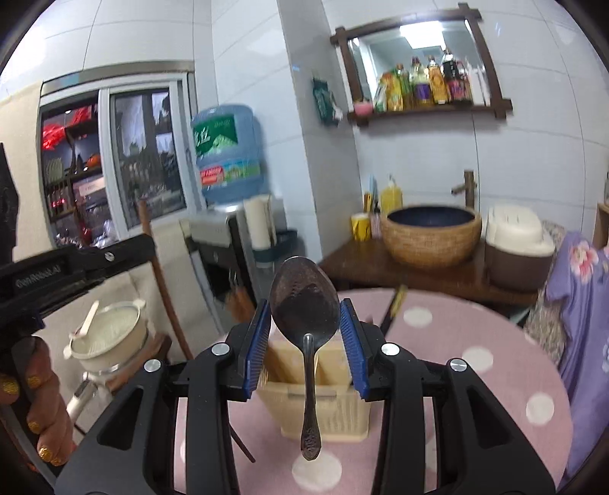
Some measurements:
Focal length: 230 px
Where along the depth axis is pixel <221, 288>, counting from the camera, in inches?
41.6 inches

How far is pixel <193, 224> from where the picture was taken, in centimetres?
90.7 centimetres

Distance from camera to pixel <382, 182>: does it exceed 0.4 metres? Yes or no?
Yes

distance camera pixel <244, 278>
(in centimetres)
84.0 centimetres

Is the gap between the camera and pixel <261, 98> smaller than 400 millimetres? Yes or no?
No

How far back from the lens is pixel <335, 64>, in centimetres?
91.2 centimetres

